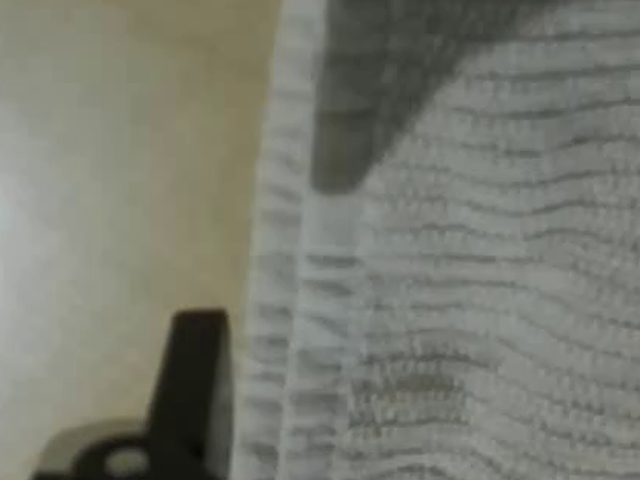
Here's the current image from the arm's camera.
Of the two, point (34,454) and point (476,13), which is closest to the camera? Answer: point (476,13)
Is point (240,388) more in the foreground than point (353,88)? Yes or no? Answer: no
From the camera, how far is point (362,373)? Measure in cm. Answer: 20.3
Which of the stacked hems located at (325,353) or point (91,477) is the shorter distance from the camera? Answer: point (91,477)
